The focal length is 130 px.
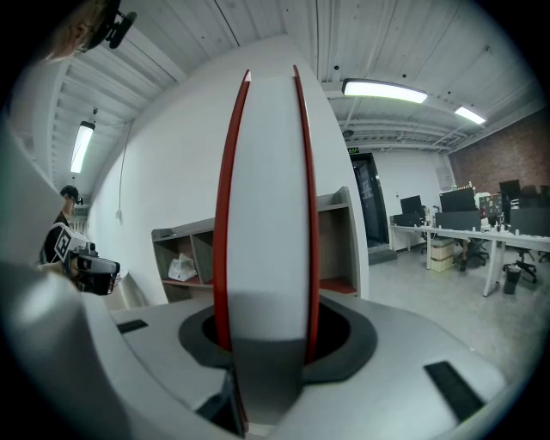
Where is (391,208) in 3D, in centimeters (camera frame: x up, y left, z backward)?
(35.5, -291.2, -267.4)

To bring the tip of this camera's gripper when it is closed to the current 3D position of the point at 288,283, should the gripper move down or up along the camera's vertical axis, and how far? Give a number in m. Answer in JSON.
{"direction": "up", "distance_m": 0.025}

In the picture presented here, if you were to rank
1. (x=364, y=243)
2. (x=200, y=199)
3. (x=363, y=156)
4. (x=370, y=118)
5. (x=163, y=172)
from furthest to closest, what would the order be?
(x=363, y=156), (x=370, y=118), (x=163, y=172), (x=200, y=199), (x=364, y=243)

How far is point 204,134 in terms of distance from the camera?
0.587 meters

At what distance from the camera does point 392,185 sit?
2665mm

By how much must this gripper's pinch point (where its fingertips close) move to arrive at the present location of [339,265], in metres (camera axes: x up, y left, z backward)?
(-0.121, -0.253, -0.367)

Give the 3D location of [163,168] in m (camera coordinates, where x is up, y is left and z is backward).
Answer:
(0.357, 0.744, -0.656)

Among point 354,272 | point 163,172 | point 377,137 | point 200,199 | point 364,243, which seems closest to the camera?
point 354,272

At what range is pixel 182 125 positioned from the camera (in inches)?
24.91

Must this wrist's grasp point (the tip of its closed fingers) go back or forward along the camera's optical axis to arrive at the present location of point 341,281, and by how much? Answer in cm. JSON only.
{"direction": "forward", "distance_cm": 32.3}

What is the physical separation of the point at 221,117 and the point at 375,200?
12.068 feet

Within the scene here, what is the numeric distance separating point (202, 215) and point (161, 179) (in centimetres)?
46.8

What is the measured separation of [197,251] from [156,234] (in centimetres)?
33.2

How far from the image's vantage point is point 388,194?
268.3 cm

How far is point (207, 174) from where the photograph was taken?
57.9cm

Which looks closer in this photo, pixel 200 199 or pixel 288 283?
pixel 288 283

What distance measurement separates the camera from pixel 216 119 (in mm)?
575

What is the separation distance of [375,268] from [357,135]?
9.782ft

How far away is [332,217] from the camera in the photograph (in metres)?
0.476

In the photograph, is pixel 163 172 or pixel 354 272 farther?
pixel 163 172

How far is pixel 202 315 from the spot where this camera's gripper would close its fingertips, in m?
0.062

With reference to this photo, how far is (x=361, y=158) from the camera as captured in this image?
9.478 feet

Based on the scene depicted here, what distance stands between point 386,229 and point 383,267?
0.963 m

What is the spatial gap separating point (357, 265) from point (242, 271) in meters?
0.398

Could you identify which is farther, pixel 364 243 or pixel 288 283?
pixel 364 243

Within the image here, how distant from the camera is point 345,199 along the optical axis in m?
0.360

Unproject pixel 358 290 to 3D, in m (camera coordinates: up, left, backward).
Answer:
(-0.212, -0.255, -0.340)
